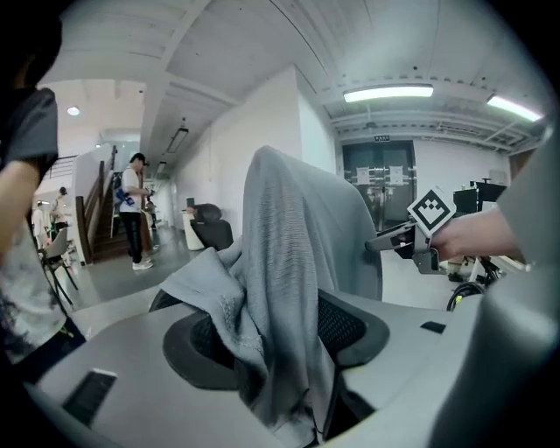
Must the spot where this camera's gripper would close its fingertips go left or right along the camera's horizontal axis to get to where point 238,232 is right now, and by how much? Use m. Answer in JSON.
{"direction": "left", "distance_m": 0.672}

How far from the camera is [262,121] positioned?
1.473 meters

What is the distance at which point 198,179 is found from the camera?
2.794m

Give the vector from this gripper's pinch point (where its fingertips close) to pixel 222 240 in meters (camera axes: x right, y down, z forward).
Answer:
(-0.519, 0.086, 1.037)

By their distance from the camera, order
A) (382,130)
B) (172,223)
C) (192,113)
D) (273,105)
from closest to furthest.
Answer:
(273,105) → (192,113) → (382,130) → (172,223)

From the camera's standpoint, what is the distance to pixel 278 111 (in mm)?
1318

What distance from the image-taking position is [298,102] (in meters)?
1.168

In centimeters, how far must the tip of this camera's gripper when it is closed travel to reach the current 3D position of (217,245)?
129.7

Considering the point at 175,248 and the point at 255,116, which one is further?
the point at 175,248

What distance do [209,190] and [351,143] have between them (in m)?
3.757

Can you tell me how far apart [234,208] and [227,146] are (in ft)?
3.584

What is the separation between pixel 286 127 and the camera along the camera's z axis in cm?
130.6

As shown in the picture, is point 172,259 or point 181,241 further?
point 181,241

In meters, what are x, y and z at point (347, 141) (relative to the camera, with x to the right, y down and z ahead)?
(1.848, -2.248, 2.961)

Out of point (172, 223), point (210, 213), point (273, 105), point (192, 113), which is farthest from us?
point (172, 223)

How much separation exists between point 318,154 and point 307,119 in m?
0.481

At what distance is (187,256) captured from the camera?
1967 millimetres

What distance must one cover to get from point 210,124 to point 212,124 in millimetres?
100

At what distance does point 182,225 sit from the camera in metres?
4.120

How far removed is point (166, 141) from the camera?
2.419 metres

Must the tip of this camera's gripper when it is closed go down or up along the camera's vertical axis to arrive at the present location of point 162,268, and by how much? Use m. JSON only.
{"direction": "down", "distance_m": 0.587}

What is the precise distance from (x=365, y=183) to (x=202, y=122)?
13.634 feet

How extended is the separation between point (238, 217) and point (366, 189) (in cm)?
322.6

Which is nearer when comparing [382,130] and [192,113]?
[192,113]

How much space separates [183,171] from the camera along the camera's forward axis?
11.269 feet

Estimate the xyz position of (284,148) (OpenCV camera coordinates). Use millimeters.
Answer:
(67, -868, 1369)

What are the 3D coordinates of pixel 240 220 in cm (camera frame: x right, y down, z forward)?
(-61.0, -6.4, 203.8)
